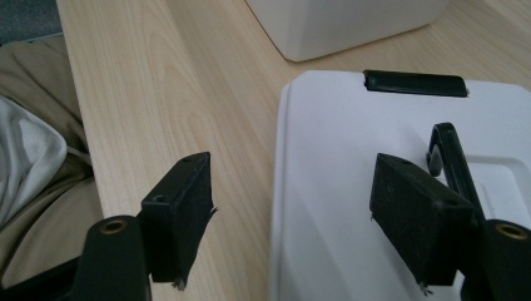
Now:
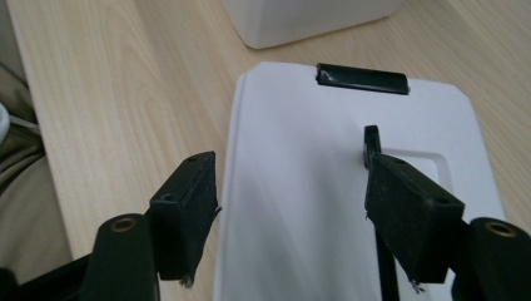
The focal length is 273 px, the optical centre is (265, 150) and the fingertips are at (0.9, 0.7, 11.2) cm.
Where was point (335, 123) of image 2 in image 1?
[389, 129]
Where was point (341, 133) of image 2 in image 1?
[397, 139]
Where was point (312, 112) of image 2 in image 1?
[364, 118]
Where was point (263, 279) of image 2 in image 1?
out of view
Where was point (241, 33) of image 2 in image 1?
[280, 47]
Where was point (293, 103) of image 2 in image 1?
[343, 110]
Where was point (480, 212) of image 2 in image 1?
out of view
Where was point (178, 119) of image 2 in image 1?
[221, 133]
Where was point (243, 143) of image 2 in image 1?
[294, 152]
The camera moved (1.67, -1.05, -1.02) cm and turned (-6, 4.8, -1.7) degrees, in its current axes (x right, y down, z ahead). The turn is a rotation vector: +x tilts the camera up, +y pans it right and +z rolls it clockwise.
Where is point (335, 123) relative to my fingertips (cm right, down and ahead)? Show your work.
Same point in image 1: (389, 129)
Lens distortion: small
With the camera's turn undone = (389, 129) rotated by (6, -4.8, 1.7) degrees = (365, 104)
Disparity in x = 365 − 335 = 30 px
Pixels from centre = 365 − 265 = 100 px
Depth = (focal length × move right − pixels from centre × move ahead) ÷ disparity = (273 × 1.67 − 100 × (-1.02)) ÷ 30 = (455.91 − (-102)) ÷ 30 = 557.91 ÷ 30 = 18.6 cm
Right of the camera = (x − centre x) × depth ÷ focal length = (335 − 265) × 18.6 ÷ 273 = 4.8 cm
Down from the camera = (y − centre y) × depth ÷ focal length = (123 − 150) × 18.6 ÷ 273 = -1.8 cm
From the fingertips = (right, down, depth) − fingertips = (4.8, -1.8, 18.6) − (0.9, 0.7, 11.2) = (3.9, -2.5, 7.4) cm
Between the fingers? no
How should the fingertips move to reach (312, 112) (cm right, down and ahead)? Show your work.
Same point in image 1: (364, 118)
Lens distortion: small
With the camera's turn undone = (364, 118) rotated by (6, -4.8, 1.7) degrees = (342, 92)
Disparity in x = 342 − 312 = 30 px
Pixels from centre = 342 − 265 = 77 px
Depth = (focal length × move right − pixels from centre × move ahead) ÷ disparity = (273 × 1.67 − 77 × (-1.02)) ÷ 30 = (455.91 − (-78.54)) ÷ 30 = 534.45 ÷ 30 = 17.8 cm
Right of the camera = (x − centre x) × depth ÷ focal length = (312 − 265) × 17.8 ÷ 273 = 3.1 cm
Down from the camera = (y − centre y) × depth ÷ focal length = (112 − 150) × 17.8 ÷ 273 = -2.5 cm
From the fingertips = (right, down, depth) − fingertips = (3.1, -2.5, 17.8) − (0.9, 0.7, 11.2) = (2.2, -3.2, 6.6) cm
Between the fingers? no
